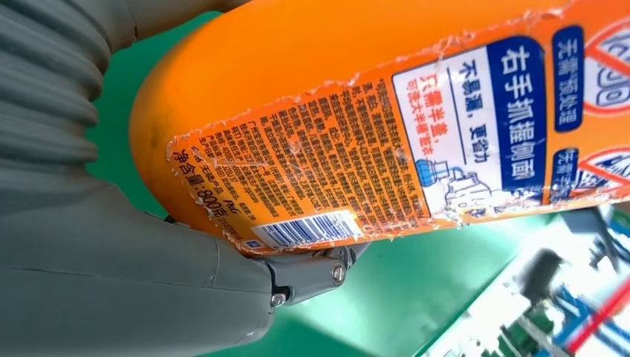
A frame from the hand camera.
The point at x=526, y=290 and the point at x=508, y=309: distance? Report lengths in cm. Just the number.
9.1
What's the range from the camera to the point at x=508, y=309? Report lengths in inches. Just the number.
30.0
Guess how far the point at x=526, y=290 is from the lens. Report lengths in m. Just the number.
0.808
